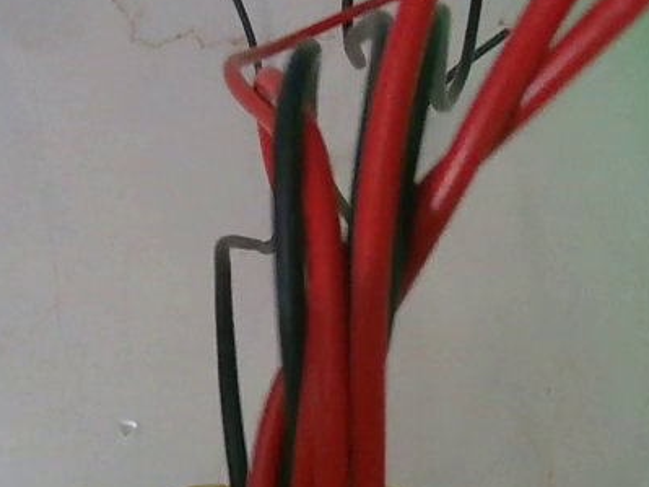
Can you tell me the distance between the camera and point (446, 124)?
266 mm

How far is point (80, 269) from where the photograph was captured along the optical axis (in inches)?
8.46

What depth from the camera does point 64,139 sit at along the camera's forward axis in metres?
0.239

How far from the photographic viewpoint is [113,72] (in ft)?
0.842

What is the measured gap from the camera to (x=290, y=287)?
0.220 feet

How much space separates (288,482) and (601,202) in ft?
0.731

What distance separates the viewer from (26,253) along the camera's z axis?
21.5 cm

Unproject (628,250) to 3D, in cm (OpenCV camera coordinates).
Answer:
(11.7, 0.3, 25.1)

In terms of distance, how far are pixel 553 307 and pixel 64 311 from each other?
0.172 meters

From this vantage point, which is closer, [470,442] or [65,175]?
[470,442]

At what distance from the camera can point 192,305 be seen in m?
0.215

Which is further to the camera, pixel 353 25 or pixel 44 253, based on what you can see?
pixel 353 25

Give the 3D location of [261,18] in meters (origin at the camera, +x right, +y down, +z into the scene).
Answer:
(-0.028, -0.096, 0.281)

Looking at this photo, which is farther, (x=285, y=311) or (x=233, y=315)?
(x=233, y=315)

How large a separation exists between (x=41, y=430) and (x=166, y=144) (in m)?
0.113

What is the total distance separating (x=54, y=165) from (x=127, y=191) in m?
0.029

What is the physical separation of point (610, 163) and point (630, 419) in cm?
10.7

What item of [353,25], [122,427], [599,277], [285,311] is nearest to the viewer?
[285,311]

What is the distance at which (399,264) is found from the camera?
0.219ft

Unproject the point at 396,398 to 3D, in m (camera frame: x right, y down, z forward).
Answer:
(0.023, 0.051, 0.209)

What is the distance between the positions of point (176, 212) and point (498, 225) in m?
0.121

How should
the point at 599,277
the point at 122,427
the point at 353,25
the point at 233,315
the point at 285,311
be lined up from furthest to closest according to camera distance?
the point at 353,25
the point at 599,277
the point at 233,315
the point at 122,427
the point at 285,311

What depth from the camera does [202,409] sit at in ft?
0.651
